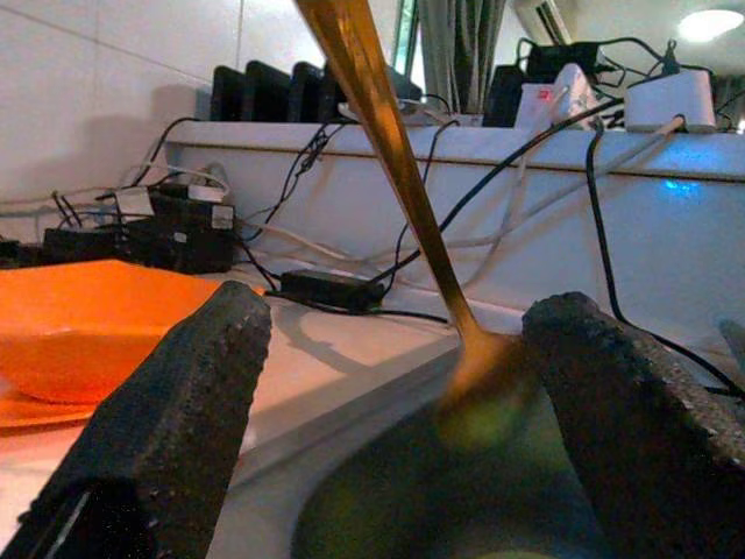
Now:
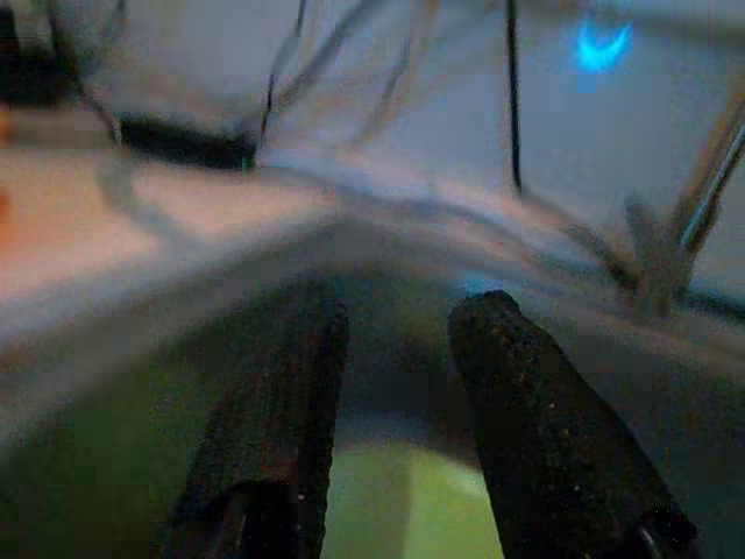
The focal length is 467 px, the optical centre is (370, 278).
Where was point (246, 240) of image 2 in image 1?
[393, 368]
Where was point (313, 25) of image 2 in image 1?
[430, 199]
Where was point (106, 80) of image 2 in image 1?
[266, 248]
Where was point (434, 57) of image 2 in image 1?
[530, 216]
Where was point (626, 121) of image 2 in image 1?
[707, 255]
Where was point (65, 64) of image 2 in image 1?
[238, 239]
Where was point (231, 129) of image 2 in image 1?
[365, 281]
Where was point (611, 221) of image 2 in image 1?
[712, 341]
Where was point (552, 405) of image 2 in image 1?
on the gripper
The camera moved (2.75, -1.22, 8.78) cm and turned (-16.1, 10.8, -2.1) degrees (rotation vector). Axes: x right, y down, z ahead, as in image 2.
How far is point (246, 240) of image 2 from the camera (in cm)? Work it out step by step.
Match in image 1: (393, 368)
Lens distortion: small
Corrected for the turn = (393, 368) rotated by (16.1, -10.8, 2.1) degrees = (303, 235)
Parallax in x = 303 - 246 = 57 px
Pixels from centre = 303 - 370 = -67 px
Depth = (focal length * move right - pixels from centre * move ahead) / parallax = (467 * 2.75 - (-67) * 8.78) / 57 = (1284.25 - (-588.26)) / 57 = 1872.51 / 57 = 32.9 cm
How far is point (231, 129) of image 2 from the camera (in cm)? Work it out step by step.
Match in image 1: (365, 281)
Lens distortion: small
Corrected for the turn = (365, 281) rotated by (16.1, -10.8, 2.1) degrees = (276, 143)
Parallax in x = 276 - 231 = 45 px
Pixels from centre = 276 - 370 = -94 px
Depth = (focal length * move right - pixels from centre * move ahead) / parallax = (467 * 2.75 - (-94) * 8.78) / 45 = (1284.25 - (-825.32)) / 45 = 2109.57 / 45 = 46.9 cm
